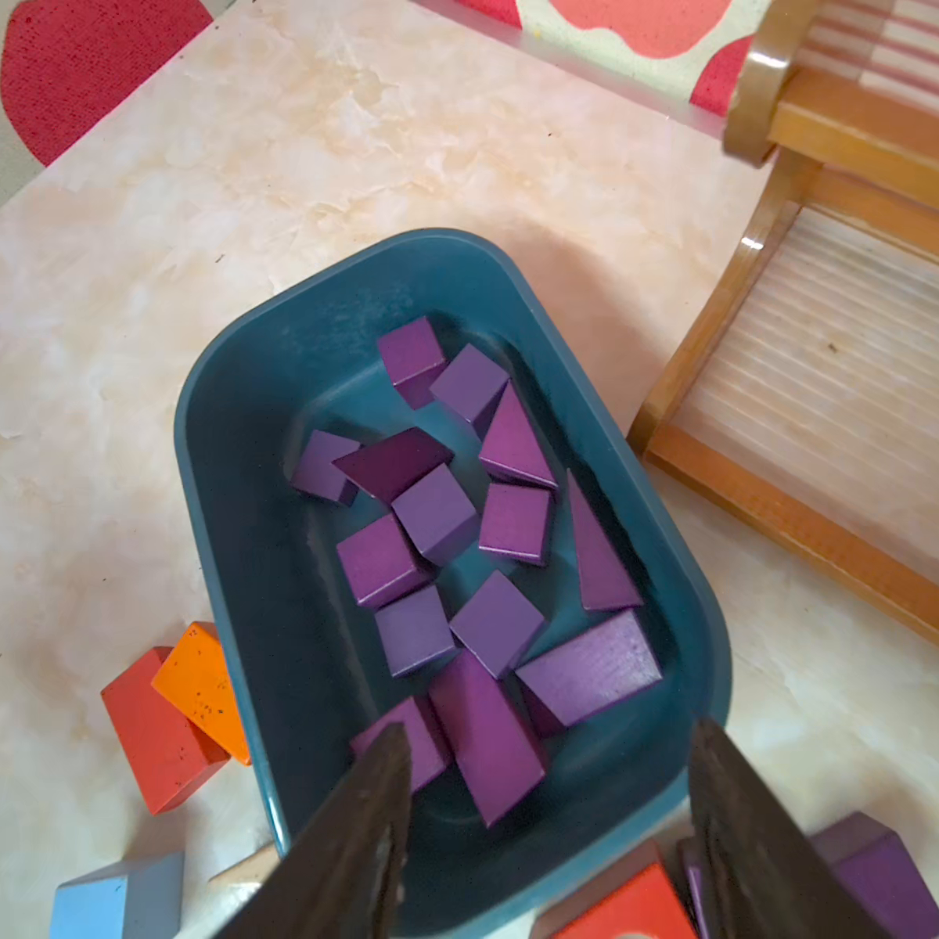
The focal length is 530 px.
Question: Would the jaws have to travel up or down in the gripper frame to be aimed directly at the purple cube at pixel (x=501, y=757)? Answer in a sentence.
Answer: In the gripper's frame, pointing straight at the purple cube at pixel (x=501, y=757) requires the gripper to move down.

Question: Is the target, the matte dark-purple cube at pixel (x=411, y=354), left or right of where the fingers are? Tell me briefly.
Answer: Left, judging by the image.

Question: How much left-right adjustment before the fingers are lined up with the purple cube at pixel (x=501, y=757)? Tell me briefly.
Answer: Looks like 18 mm to the left.

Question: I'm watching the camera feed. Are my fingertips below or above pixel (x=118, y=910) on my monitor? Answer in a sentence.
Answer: The fingertips appear above pixel (x=118, y=910) in the picture.

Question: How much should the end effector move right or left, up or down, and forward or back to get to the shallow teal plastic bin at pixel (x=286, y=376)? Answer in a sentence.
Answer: Move 135 mm to the left, 0 mm up and 196 mm forward.

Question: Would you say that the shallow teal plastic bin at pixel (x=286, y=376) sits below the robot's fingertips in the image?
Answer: No.

